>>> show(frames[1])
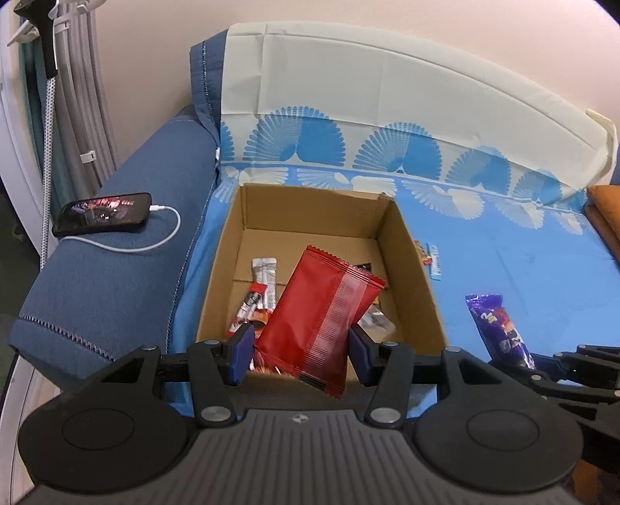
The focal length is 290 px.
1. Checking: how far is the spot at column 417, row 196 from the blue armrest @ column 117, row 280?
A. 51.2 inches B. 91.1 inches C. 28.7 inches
C. 28.7 inches
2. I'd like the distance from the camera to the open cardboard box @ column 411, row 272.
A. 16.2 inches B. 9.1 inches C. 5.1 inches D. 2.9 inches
A. 16.2 inches
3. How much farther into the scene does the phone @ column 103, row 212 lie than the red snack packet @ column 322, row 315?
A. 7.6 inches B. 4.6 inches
A. 7.6 inches
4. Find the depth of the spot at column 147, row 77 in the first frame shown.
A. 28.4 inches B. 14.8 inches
A. 28.4 inches
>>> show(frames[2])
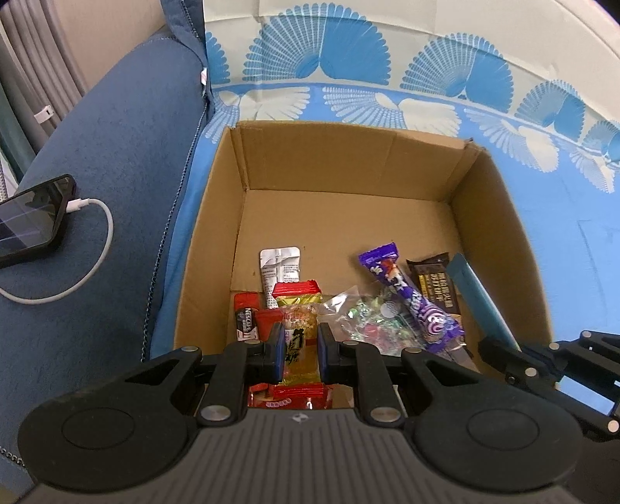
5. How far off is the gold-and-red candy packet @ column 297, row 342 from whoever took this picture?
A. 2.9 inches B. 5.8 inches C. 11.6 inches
B. 5.8 inches
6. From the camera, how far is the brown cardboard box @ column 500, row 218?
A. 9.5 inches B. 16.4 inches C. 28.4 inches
A. 9.5 inches
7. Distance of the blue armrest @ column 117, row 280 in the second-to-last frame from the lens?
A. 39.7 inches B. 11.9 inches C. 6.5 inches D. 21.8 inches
B. 11.9 inches
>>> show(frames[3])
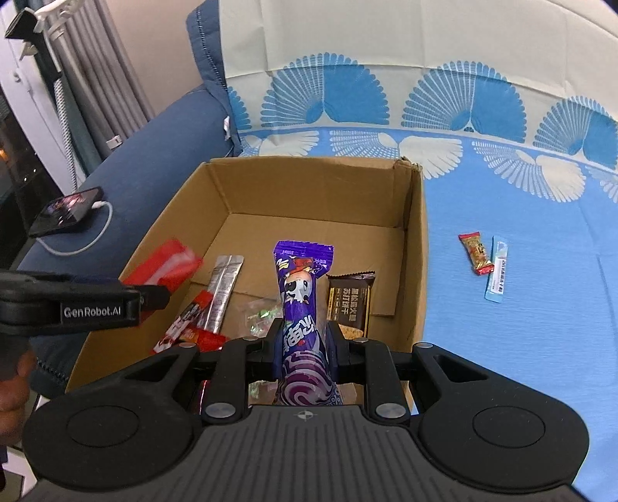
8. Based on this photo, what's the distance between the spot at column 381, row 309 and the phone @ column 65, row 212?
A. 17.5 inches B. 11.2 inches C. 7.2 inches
A. 17.5 inches
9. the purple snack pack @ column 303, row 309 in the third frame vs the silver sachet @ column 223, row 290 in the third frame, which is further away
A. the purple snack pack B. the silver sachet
B. the silver sachet
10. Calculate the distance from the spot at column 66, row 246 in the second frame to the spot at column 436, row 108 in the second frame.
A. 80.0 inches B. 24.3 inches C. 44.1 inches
B. 24.3 inches
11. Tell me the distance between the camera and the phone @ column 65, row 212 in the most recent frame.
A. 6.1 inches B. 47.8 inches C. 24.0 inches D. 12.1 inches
D. 12.1 inches
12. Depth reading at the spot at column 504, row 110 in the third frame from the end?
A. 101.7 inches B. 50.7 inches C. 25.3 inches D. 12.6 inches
C. 25.3 inches
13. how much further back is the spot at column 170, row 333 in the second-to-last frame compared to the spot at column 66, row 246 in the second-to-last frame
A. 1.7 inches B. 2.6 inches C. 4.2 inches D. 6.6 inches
C. 4.2 inches
